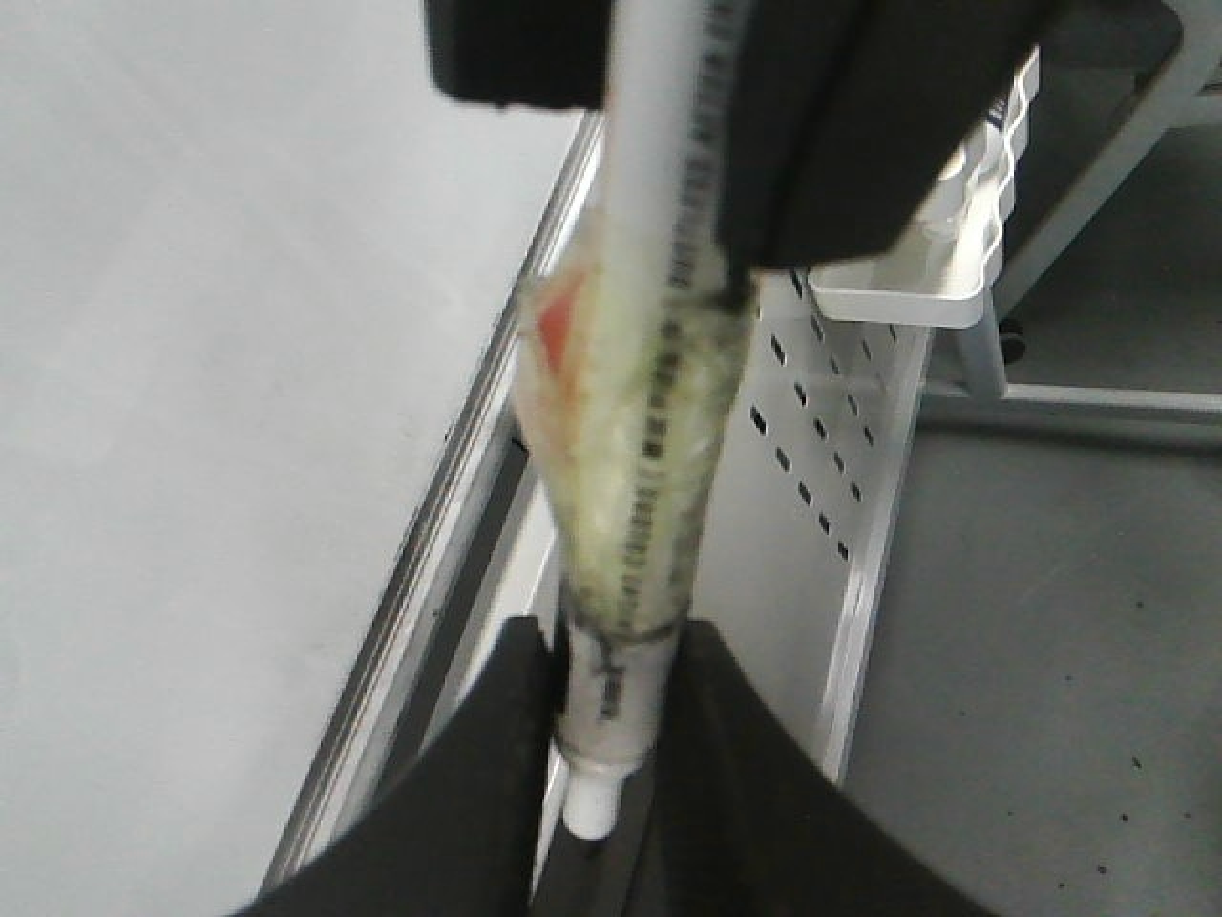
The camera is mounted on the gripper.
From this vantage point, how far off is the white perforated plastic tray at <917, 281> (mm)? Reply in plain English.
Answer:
The scene depth at the white perforated plastic tray at <917, 281> is 477 millimeters.
